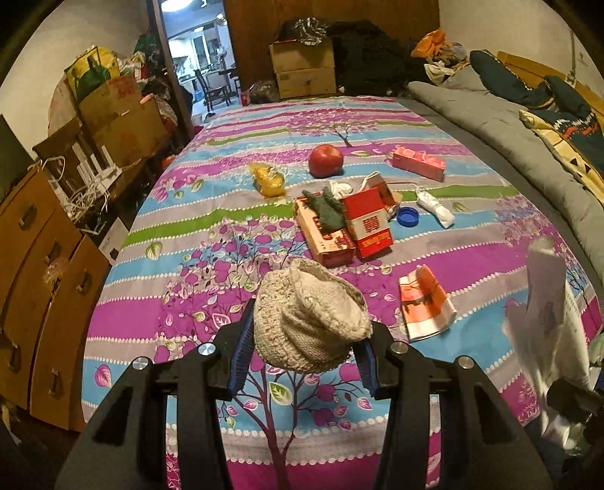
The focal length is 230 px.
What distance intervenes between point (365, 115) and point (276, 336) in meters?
0.980

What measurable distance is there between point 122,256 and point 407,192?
61.6 centimetres

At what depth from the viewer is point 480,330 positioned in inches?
8.55

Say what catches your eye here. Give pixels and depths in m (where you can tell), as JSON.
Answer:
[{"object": "floral sheet", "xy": [188, 301], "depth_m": 0.298}, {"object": "beige knitted sock", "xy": [309, 316], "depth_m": 0.075}, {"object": "grey quilt", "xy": [509, 124]}, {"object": "pink box", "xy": [416, 163], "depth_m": 0.478}, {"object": "blue bottle cap", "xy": [407, 217], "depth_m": 0.377}, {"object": "rolled white tissue", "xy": [434, 207], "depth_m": 0.369}]

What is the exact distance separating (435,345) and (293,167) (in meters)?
0.477

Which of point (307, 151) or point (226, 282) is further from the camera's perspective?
point (307, 151)

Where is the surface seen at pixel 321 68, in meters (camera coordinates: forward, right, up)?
(1.252, 0.123, 1.270)

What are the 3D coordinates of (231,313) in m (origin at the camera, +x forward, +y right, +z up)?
(0.279, -0.094, -0.082)

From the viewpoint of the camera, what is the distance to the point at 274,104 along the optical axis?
3.439ft

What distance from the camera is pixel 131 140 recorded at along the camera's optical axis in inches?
39.37

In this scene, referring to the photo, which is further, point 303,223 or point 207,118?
point 207,118

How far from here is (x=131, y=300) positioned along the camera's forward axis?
0.301 m

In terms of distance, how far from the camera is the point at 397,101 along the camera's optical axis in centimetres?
102.1

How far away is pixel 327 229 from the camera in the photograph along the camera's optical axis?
336 mm

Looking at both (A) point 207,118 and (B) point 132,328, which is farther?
(A) point 207,118

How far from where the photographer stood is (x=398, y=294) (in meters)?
0.275

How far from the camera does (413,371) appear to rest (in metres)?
0.063

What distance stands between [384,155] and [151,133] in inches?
58.14
